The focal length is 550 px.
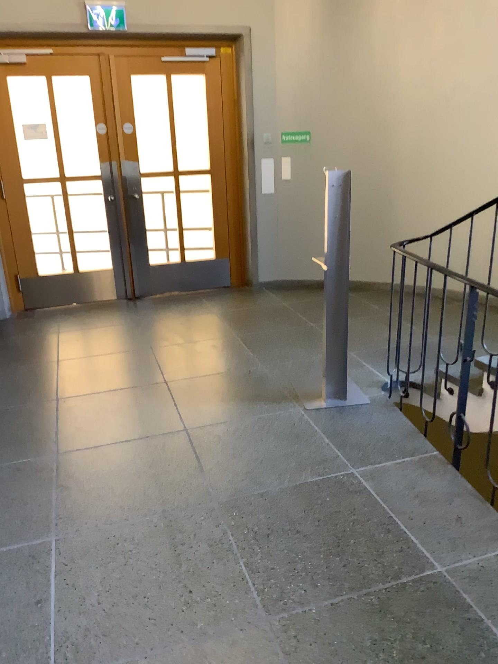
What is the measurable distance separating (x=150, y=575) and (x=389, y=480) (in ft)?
3.82

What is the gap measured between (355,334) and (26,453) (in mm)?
2527

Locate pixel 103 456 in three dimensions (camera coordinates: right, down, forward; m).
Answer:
(-0.74, 0.68, 2.83)

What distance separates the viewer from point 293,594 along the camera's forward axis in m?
1.96

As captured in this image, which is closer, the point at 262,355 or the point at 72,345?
the point at 262,355

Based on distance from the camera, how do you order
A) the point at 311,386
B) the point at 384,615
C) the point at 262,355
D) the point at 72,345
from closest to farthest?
the point at 384,615
the point at 311,386
the point at 262,355
the point at 72,345

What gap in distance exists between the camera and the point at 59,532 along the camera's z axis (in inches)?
90.2

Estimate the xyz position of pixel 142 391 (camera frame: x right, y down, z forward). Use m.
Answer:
(-0.68, 0.43, 3.55)

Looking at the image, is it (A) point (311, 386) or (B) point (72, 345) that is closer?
(A) point (311, 386)

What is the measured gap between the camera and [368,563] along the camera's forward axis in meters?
2.08

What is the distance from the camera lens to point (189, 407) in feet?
10.9

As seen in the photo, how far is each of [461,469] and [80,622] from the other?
1.76 meters

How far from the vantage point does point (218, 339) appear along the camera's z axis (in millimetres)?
4379

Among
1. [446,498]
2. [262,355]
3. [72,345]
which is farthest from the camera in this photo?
[72,345]

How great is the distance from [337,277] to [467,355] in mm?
897

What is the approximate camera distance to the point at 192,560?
2.13 metres

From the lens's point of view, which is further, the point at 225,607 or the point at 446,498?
the point at 446,498

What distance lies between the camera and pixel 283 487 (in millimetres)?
2551

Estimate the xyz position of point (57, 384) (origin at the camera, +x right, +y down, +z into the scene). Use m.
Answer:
(-1.28, 0.40, 3.71)

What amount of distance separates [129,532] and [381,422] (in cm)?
151

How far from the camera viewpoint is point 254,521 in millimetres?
2328

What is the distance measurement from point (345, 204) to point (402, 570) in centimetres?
189

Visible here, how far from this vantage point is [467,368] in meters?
2.51
